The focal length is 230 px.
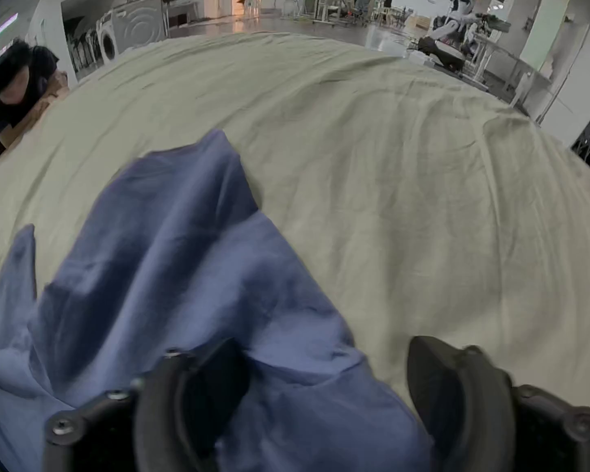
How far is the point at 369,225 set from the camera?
0.132m

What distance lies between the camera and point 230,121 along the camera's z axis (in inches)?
7.55

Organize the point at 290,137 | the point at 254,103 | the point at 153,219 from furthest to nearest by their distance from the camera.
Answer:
the point at 254,103 > the point at 290,137 > the point at 153,219

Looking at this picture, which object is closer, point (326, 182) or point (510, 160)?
point (326, 182)

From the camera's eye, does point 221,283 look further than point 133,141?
No

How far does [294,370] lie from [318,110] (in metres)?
0.216

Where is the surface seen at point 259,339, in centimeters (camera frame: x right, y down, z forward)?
(-1.9, 5.1, 10.7)

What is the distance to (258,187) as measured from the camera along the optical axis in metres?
0.147

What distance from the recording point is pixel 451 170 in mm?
164

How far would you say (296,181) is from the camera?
0.150 metres

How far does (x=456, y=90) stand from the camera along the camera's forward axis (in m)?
0.307

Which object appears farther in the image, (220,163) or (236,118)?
(236,118)

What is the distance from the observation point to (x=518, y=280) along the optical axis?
108 mm

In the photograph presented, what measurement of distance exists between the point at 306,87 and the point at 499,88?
14.643 ft

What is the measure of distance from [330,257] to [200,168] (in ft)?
0.344

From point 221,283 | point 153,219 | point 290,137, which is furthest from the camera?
point 290,137

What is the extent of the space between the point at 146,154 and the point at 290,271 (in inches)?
6.43

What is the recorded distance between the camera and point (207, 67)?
11.63 inches

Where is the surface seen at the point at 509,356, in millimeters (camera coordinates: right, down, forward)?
(125, 73, 82)

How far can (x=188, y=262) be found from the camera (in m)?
0.126

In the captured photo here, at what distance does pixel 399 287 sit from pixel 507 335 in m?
0.083

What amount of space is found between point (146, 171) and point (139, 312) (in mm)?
107

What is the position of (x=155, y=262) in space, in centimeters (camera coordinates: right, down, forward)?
(-8.0, 1.4, 11.7)
